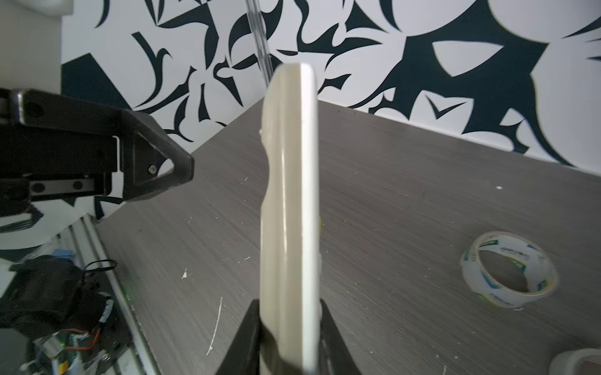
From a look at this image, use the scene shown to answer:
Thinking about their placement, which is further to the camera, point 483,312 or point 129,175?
point 483,312

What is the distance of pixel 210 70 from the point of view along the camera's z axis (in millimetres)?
685

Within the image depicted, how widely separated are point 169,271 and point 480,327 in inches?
20.51

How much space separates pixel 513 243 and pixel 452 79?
0.347 meters

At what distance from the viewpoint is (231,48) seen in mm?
705

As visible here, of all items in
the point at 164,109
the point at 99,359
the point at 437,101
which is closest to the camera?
the point at 99,359

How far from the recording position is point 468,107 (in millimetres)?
475

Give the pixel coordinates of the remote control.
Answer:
(290,201)

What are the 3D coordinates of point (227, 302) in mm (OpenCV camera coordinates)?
(-103, 185, 369)

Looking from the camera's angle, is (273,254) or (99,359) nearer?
(273,254)

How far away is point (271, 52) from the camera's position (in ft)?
2.525

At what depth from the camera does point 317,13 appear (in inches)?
22.67

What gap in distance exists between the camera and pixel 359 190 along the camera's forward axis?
1.499 feet

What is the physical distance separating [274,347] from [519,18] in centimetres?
58.9

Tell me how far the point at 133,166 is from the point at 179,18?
2.022 ft

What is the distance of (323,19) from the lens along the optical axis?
1.888 feet

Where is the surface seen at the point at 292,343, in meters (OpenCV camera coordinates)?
(0.002, 0.042, 0.062)

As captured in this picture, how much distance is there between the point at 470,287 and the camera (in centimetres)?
30.7
